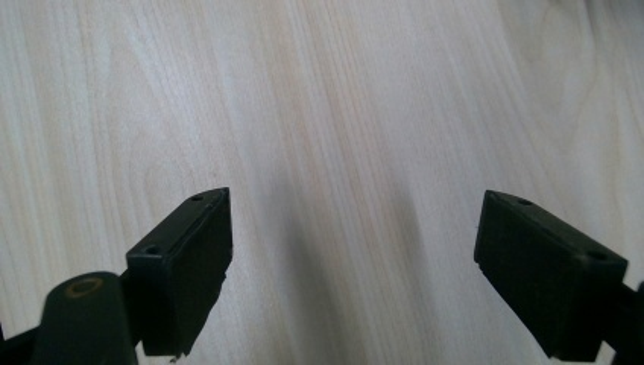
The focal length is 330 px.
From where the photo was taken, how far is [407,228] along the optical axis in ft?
0.44

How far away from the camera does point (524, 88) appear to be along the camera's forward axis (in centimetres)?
13.6

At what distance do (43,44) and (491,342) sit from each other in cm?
21.8

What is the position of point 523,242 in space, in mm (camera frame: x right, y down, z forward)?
(44, 13, 71)

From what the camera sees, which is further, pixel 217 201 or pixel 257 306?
pixel 257 306

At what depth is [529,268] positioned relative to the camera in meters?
0.07

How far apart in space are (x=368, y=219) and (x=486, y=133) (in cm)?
6.1

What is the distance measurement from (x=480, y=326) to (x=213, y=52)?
156 millimetres

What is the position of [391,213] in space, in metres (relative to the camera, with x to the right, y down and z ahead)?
(0.028, 0.013, 0.134)

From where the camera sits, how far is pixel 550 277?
0.205 feet

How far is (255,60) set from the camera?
0.443ft

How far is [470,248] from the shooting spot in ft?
0.44

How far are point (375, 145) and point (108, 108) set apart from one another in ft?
0.36

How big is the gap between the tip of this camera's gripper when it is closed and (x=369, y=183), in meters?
0.03

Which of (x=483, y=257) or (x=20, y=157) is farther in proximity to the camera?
(x=20, y=157)

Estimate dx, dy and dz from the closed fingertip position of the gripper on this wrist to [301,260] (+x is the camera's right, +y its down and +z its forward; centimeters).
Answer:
(-1.7, 2.5, 2.0)

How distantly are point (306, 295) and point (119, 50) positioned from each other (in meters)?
0.12

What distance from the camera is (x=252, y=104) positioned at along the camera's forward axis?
13.4 centimetres

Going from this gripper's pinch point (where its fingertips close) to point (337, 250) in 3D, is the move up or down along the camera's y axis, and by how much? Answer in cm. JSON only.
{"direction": "down", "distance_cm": 2.1}

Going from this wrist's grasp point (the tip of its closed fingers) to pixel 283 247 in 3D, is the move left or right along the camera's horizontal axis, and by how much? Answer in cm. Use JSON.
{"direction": "left", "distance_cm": 2.4}

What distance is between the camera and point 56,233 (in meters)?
0.13

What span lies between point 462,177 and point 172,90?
123mm

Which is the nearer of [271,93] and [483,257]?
[483,257]

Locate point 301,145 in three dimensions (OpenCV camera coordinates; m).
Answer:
(-0.008, -0.015, 0.134)

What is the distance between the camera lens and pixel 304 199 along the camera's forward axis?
0.13 metres
